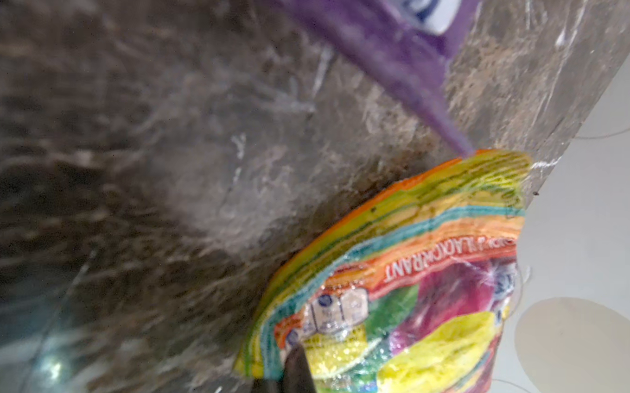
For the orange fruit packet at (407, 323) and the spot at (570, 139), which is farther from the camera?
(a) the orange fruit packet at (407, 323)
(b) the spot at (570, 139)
b
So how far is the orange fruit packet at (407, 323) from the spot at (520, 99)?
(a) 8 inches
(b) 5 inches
b
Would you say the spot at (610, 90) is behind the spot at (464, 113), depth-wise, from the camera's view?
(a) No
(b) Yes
b
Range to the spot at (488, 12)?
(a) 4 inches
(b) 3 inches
a
